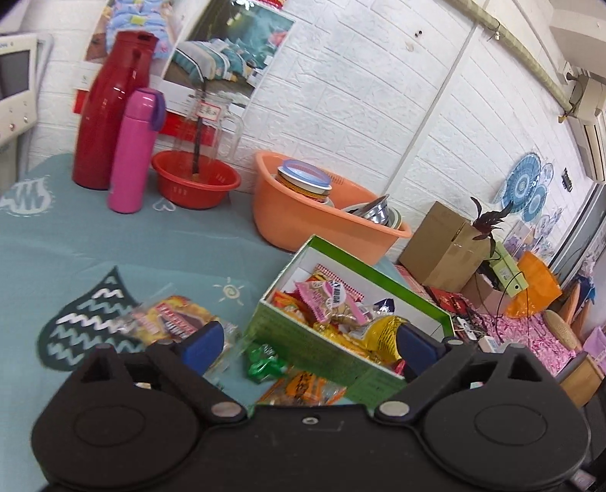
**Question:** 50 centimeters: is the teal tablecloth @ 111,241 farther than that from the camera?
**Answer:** no

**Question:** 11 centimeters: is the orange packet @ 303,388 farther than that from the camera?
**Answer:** yes

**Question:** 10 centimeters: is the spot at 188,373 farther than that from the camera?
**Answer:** no

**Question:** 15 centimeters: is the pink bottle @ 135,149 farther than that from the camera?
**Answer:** yes

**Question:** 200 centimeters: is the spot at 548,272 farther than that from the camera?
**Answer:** no

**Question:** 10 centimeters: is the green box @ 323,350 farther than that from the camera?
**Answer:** yes

